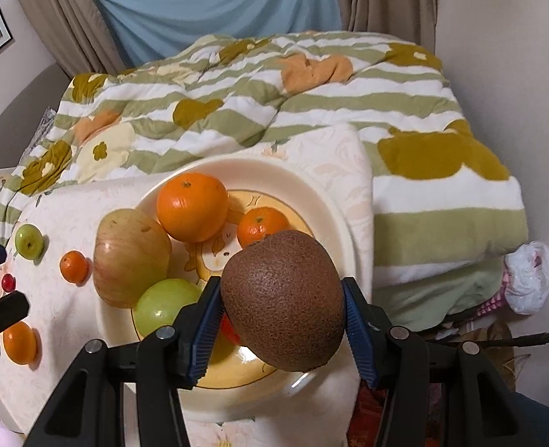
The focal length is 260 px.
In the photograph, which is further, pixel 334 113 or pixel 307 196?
pixel 334 113

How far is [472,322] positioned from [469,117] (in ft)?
2.240

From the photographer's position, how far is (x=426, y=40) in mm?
760

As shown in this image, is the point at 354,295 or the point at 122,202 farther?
the point at 122,202

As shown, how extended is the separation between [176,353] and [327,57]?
0.883 m

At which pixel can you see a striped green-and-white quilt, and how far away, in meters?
[322,101], 0.595 meters

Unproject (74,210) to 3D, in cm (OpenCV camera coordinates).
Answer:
(-29.6, -1.8, 29.2)

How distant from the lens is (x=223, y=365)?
0.151 m

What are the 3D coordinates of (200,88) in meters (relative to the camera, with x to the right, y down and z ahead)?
(-0.261, -0.471, 0.780)

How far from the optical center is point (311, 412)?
12.3 centimetres

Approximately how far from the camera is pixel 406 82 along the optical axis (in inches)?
21.38

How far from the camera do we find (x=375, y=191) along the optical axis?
0.340m

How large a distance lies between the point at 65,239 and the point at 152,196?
191 millimetres

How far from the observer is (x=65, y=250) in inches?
10.04

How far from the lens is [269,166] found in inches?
7.70

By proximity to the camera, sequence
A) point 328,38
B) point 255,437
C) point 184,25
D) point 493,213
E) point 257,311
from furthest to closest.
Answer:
point 184,25 > point 328,38 > point 493,213 > point 255,437 > point 257,311

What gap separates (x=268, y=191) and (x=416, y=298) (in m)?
0.347

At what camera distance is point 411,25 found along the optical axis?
796 millimetres
